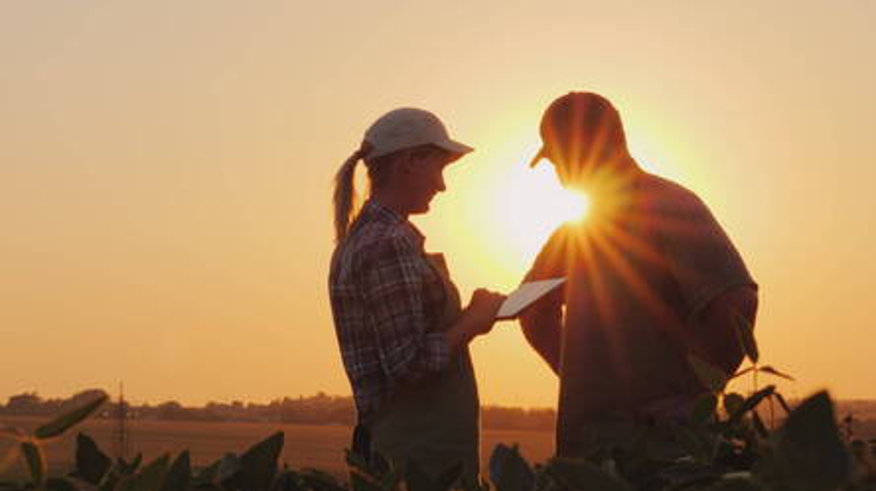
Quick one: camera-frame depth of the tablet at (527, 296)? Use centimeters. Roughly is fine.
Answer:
That's 439 cm.
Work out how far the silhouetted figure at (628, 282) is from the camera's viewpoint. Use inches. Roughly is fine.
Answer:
172 in, roughly.
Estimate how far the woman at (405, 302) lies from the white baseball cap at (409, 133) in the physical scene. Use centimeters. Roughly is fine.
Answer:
Estimated: 53 cm.
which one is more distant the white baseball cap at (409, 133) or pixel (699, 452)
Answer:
The farther one is the white baseball cap at (409, 133).
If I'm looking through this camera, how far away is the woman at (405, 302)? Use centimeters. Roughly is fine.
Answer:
461 cm or so.
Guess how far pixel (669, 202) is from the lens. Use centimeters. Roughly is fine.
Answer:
Looks like 432 cm.
